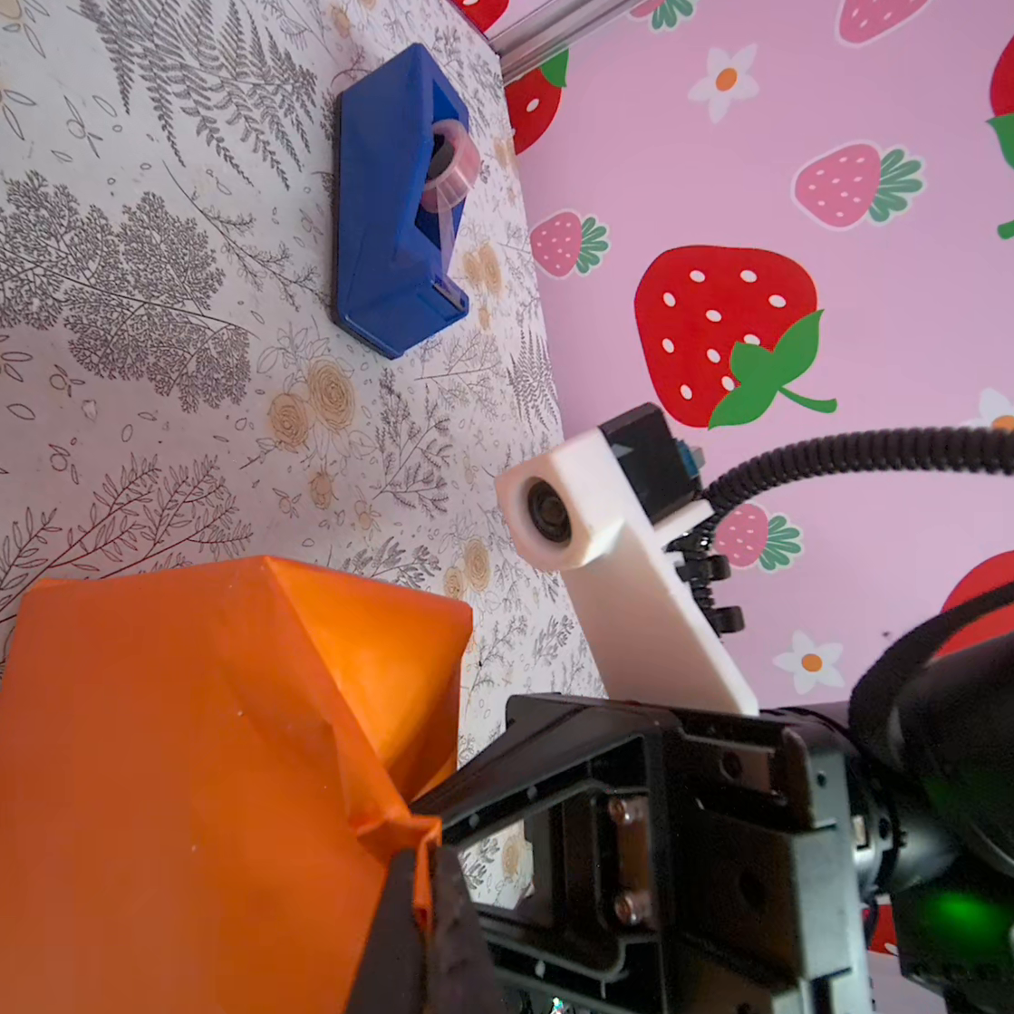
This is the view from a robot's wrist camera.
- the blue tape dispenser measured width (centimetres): 7.7
